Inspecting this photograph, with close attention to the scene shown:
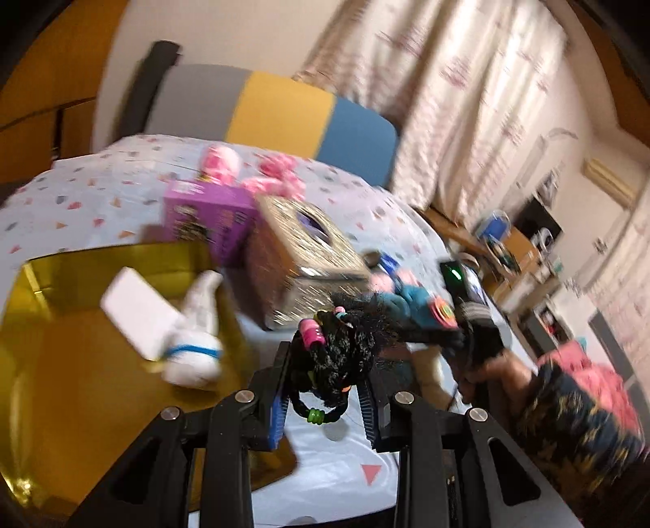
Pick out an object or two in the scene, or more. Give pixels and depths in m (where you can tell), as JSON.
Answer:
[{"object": "gold tray", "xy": [61, 366]}, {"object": "white rolled sock", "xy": [195, 345], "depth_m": 0.193}]

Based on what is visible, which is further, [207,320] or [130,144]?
[130,144]

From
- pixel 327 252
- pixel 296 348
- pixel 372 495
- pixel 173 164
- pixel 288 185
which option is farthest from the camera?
pixel 173 164

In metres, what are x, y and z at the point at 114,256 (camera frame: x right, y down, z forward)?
(-0.249, -0.033, 0.221)

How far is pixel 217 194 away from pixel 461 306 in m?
0.317

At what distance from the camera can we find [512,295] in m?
1.798

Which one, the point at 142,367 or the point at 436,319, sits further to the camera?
the point at 436,319

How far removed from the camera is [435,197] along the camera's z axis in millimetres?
1268

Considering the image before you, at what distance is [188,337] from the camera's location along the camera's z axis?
19.4 cm

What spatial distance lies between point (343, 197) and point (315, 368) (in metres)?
0.687

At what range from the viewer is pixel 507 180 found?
146.3 centimetres

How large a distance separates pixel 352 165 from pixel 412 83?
0.564 meters

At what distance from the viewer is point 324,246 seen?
0.288 m

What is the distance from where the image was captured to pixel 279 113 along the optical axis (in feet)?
2.679

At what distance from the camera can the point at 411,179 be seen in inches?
44.38

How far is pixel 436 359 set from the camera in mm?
331

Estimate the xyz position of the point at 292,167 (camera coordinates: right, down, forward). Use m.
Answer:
(-0.054, -0.206, 0.409)

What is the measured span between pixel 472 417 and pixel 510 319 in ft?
8.969
